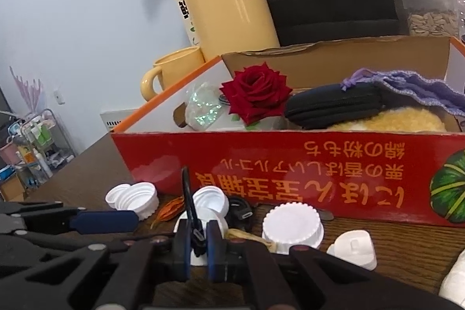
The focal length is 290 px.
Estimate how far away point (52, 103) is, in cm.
160.8
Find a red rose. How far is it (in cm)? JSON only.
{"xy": [258, 93], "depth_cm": 22.7}
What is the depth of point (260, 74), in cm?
23.3
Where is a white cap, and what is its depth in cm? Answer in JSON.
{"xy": [291, 224], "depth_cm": 17.3}
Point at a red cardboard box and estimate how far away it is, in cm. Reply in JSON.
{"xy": [352, 174], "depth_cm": 15.5}
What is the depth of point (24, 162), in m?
1.801
